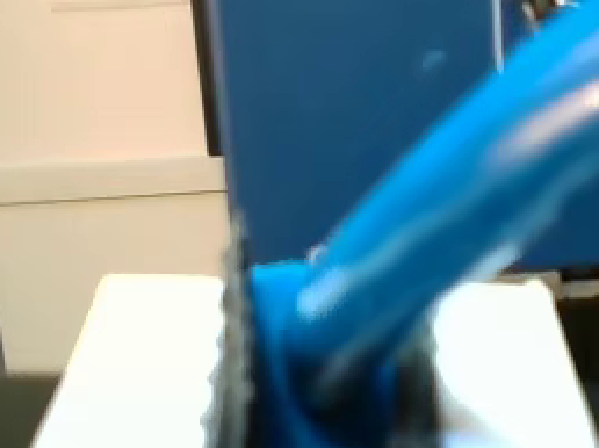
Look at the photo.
Seen from the camera, the spot at pixel (156, 256) lies at a depth of 237.6 cm.
The distance from the camera to the spot at pixel (119, 22) comes out to 234.8 cm.
Along the camera's viewing axis, the spot at pixel (590, 244) is 11.3 cm out.
As the crow flies, the spot at pixel (91, 70) to the spot at pixel (590, 244) is 228.4 cm.
Looking through the camera, the spot at pixel (347, 168) is about 11.3 cm away.
In the comparison between the spot at pixel (560, 437) and the spot at pixel (91, 70), the closer to the camera is the spot at pixel (560, 437).
The camera is separated from the spot at pixel (421, 52) by 11.1 cm.
